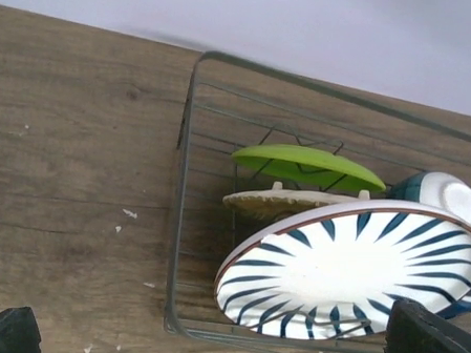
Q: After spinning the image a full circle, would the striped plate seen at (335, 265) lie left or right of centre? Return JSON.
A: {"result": "right"}
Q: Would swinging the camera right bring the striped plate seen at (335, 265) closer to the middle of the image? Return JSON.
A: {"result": "yes"}
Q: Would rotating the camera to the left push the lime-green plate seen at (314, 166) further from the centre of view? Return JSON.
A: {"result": "yes"}
